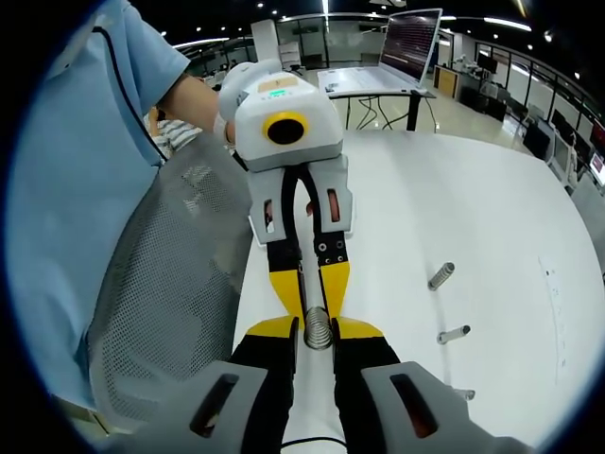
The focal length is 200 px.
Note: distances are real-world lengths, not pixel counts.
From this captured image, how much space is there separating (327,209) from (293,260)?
0.045 meters

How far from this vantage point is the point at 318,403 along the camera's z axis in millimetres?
166

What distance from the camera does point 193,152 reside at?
0.262m

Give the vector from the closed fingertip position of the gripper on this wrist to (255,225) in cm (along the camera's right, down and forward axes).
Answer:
(-4.5, -6.6, 2.2)

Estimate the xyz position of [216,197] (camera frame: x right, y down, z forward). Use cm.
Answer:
(-15.2, -5.6, 29.7)

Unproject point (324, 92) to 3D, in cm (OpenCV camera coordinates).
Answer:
(3.2, -31.9, 37.8)

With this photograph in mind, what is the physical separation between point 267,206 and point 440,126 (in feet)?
9.791

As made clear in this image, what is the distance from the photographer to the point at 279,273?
14.3 cm

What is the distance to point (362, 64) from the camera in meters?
3.911

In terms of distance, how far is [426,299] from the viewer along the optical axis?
22.2 cm

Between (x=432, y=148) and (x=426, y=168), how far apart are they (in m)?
0.111

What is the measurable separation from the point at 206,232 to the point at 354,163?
1.057 feet

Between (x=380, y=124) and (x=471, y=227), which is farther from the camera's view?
(x=380, y=124)

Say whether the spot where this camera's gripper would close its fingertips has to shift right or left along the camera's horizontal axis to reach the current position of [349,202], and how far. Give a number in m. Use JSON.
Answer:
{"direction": "right", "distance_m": 0.025}

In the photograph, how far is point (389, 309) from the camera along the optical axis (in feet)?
0.735

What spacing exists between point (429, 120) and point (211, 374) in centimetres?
317.2

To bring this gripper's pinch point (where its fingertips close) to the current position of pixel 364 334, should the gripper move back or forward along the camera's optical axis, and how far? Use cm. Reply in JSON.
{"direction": "back", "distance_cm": 3.9}

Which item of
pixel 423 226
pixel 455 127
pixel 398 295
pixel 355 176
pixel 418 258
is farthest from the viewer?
pixel 455 127

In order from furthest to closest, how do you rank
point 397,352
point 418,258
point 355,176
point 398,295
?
point 355,176 → point 418,258 → point 398,295 → point 397,352

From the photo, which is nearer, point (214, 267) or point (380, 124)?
point (214, 267)

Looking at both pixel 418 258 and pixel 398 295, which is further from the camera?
pixel 418 258

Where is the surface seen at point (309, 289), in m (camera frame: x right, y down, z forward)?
(-0.002, 0.076, 0.256)

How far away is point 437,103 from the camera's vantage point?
2.652 meters

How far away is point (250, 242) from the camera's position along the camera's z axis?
1.111ft

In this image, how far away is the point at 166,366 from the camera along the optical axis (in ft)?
0.513

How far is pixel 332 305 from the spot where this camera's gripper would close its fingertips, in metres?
0.018

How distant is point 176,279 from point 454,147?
0.696 meters
